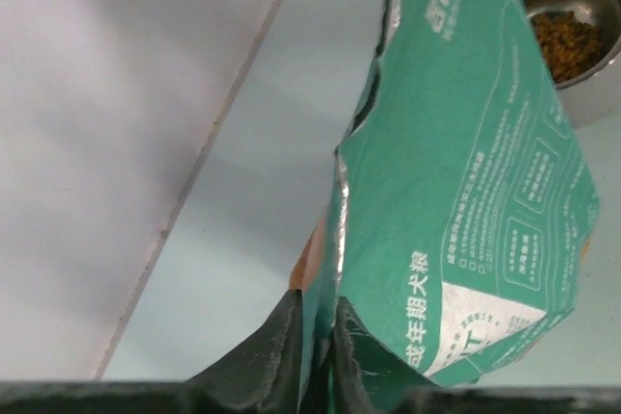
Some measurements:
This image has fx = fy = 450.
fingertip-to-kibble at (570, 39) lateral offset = right by 24 cm
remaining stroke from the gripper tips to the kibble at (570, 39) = 33 cm
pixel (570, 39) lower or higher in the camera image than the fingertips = higher
